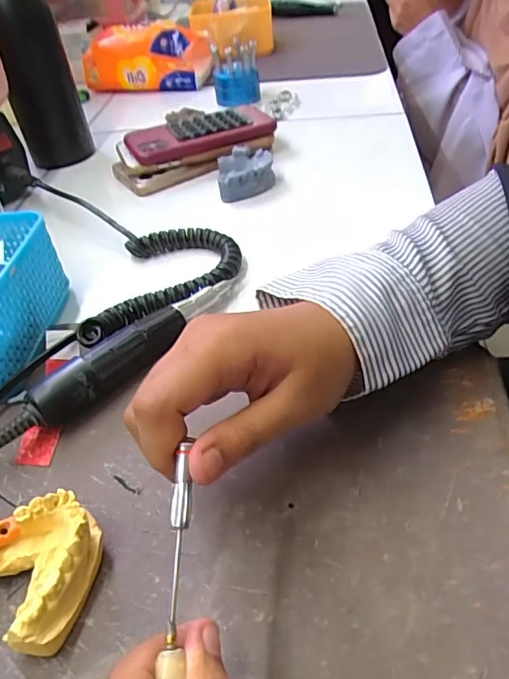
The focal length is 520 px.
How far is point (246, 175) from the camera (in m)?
0.49
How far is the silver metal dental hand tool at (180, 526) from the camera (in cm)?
17.8
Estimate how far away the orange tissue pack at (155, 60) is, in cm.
75.6
